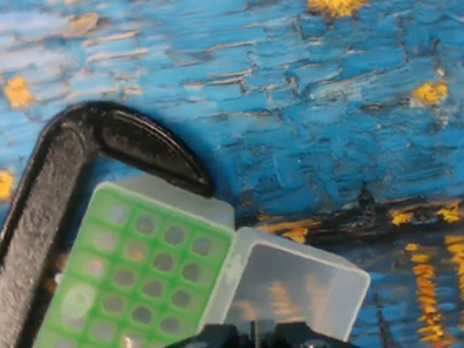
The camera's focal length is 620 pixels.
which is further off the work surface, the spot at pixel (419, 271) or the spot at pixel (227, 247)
the spot at pixel (227, 247)
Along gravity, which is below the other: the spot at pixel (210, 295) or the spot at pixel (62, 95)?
the spot at pixel (62, 95)
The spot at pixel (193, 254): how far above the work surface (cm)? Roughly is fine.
13 centimetres
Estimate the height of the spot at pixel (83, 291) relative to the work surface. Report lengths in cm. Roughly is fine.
13 centimetres
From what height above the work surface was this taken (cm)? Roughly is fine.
48 centimetres
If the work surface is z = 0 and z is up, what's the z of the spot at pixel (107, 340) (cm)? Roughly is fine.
13 centimetres
